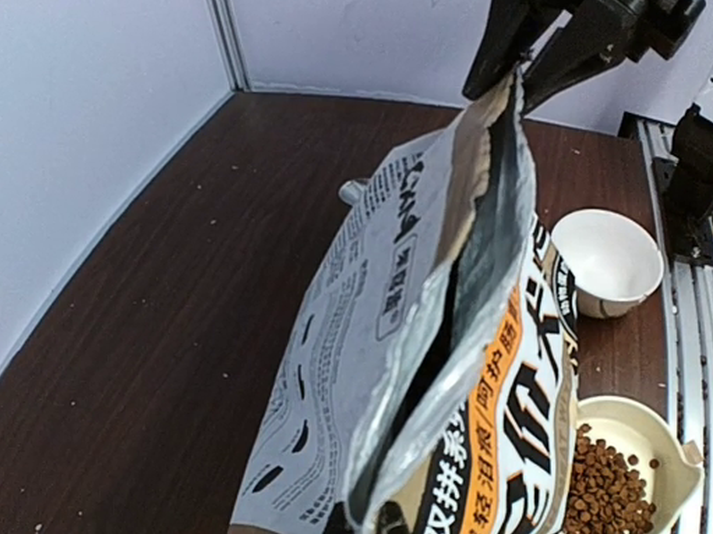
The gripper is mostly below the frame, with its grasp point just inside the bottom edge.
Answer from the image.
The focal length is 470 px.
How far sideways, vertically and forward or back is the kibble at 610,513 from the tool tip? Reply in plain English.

7.1 inches right, 7.2 inches down and 4.9 inches forward, relative to the hand.

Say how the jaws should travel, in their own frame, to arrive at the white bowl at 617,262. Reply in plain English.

In gripper coordinates, the offset from the fingertips to the white bowl at 617,262 is 10.3 inches right, 3.0 inches down and 13.7 inches forward.

